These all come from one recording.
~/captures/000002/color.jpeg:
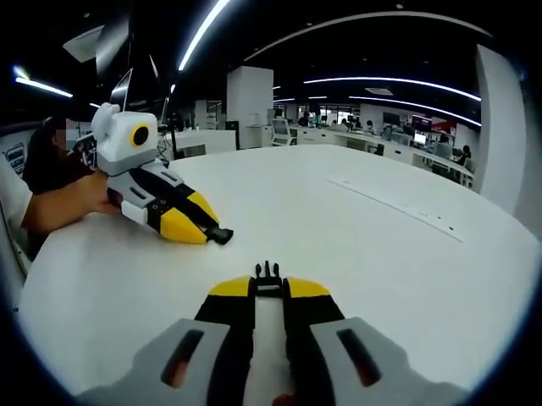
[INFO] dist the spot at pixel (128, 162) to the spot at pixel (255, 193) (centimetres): 19.0
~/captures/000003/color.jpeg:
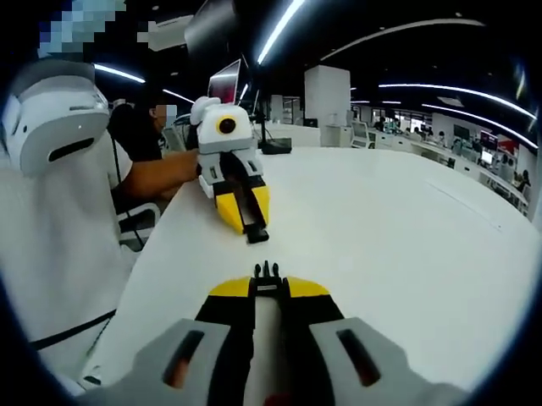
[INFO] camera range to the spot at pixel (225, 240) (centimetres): 17.9
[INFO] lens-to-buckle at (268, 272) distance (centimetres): 13.5
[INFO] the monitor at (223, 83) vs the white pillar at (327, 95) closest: monitor
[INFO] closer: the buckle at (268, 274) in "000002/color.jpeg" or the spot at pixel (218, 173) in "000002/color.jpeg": buckle at (268, 274) in "000002/color.jpeg"
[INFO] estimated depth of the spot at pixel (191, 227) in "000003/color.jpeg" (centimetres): 19.9
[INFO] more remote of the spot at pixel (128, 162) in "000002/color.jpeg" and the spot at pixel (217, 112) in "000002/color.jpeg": spot at pixel (217, 112) in "000002/color.jpeg"
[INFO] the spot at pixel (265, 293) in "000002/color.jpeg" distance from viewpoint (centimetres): 11.8
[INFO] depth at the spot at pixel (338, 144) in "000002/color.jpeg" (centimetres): 239.6
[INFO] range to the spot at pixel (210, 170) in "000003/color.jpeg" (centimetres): 22.1
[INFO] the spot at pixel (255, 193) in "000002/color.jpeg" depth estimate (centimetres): 28.2
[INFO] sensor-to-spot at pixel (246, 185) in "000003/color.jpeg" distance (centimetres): 21.6
